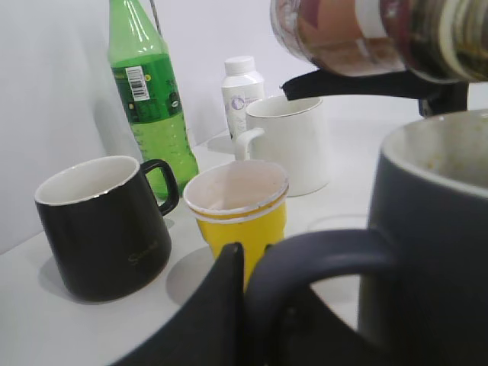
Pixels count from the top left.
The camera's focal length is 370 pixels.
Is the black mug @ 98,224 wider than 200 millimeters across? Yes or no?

No

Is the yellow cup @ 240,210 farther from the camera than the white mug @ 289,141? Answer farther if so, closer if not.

Closer

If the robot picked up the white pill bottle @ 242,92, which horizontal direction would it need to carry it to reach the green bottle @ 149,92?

Left

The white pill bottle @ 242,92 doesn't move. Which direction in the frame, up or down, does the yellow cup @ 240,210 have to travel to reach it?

Up

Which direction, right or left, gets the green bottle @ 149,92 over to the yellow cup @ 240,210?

Right

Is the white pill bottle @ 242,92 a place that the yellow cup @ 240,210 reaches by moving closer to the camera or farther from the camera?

Farther

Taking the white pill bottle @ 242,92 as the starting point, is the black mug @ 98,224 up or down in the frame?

Down

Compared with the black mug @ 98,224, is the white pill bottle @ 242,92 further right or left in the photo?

Right

